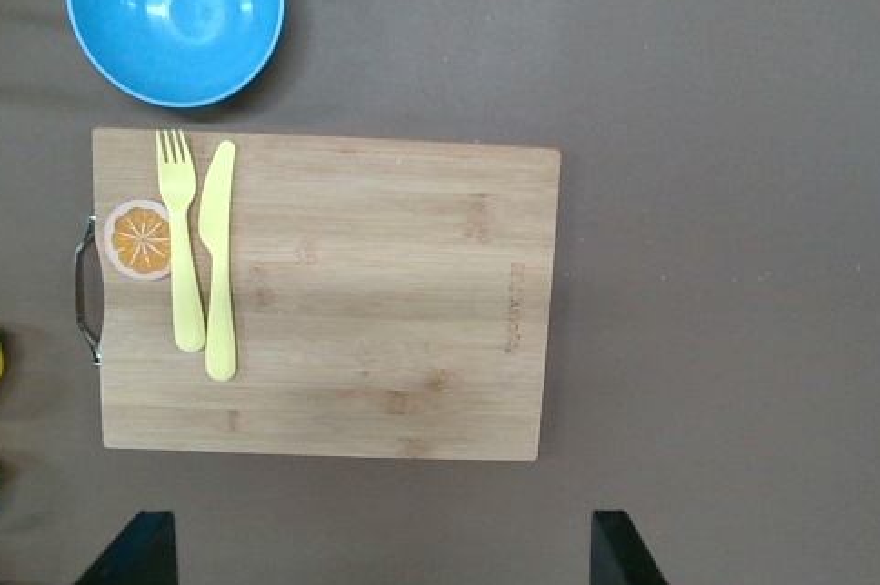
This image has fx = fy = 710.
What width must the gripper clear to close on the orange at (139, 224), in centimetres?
4.5 centimetres.

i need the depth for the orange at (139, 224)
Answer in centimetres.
49.3 centimetres.

